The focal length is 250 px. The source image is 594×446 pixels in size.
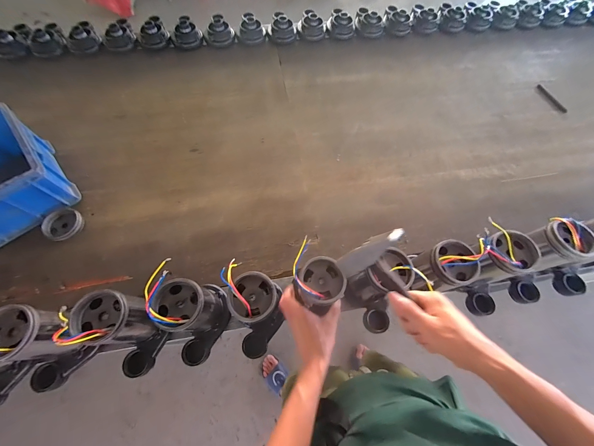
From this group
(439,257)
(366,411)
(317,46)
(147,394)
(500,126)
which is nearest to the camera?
(366,411)

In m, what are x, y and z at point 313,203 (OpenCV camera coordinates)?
(0.049, -0.056, 0.730)

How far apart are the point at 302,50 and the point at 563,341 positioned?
1974 millimetres

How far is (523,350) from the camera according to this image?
1405 millimetres

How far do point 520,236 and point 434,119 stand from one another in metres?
0.559

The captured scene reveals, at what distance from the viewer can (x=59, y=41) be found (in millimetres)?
1007

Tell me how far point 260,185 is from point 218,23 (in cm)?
74.9

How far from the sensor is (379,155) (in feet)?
2.767

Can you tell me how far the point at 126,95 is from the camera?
934mm

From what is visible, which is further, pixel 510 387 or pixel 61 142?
pixel 61 142

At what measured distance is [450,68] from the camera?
40.26 inches

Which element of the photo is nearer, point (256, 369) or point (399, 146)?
point (399, 146)

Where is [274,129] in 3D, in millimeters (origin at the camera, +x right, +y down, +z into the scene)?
(-75, -321, 855)

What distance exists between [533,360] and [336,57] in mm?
1896

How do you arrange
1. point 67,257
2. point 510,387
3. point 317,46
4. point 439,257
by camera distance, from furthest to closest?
point 317,46, point 67,257, point 439,257, point 510,387

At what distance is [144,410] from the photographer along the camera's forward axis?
1205 millimetres

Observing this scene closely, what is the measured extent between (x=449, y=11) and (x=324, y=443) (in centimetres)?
161.0

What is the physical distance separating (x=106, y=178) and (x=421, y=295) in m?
0.910

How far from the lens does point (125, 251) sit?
0.657m

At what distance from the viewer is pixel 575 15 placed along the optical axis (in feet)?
3.923

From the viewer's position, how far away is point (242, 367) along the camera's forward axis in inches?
49.67

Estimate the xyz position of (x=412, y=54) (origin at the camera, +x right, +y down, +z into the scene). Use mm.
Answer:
(491, -716, 1069)

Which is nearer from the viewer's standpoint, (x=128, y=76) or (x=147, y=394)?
(x=128, y=76)
